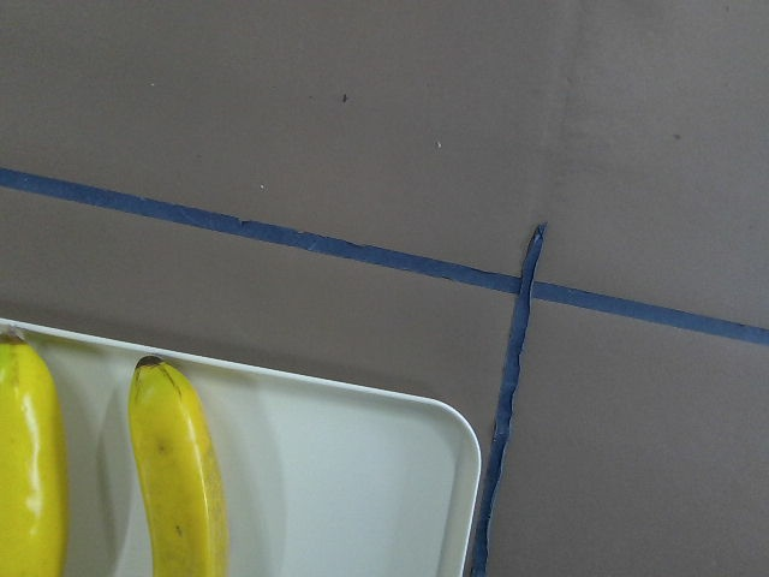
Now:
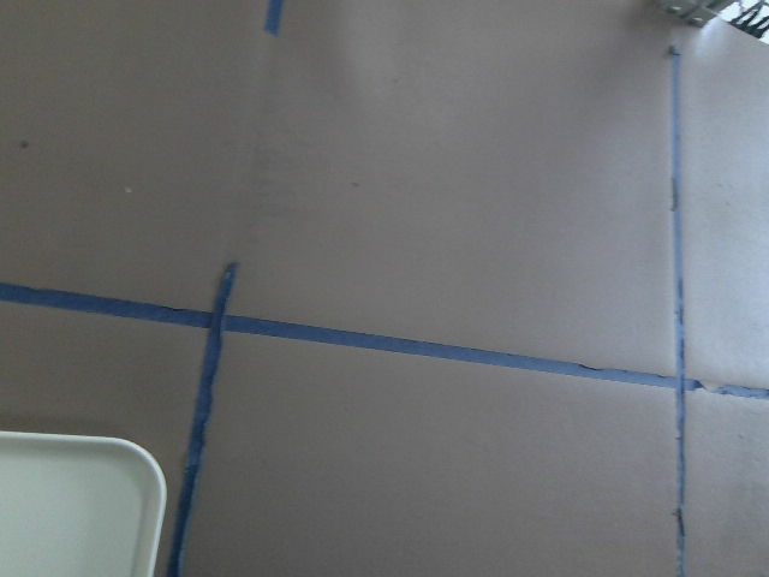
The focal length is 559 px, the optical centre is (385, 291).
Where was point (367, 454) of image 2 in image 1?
[679, 444]
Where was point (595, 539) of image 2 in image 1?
out of view
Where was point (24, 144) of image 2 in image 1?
[347, 101]
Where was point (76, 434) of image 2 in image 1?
[394, 392]
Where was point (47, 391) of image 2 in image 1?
[369, 347]
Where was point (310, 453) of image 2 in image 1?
[618, 436]
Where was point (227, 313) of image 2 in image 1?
[536, 279]
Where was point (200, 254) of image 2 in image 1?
[509, 214]
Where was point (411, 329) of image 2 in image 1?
[735, 307]
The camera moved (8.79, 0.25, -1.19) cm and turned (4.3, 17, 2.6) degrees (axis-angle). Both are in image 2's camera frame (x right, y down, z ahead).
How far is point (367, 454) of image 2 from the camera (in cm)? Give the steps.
Match in image 1: (679, 444)
Lens distortion: small
With the camera's turn undone = (679, 444) rotated by (-4.3, -17, -2.6) degrees = (502, 463)
Parallax in x = 502 - 367 = 135 px
Pixels from centre = 502 - 385 = 117 px
Depth = (focal length * move right - pixels from centre * move ahead) / parallax = (559 * 8.79 - 117 * (-1.19)) / 135 = (4913.61 - (-139.23)) / 135 = 5052.84 / 135 = 37.4 cm
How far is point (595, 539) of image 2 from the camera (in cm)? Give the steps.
Match in image 1: out of view, so can't triangulate
Depth: about 43.2 cm
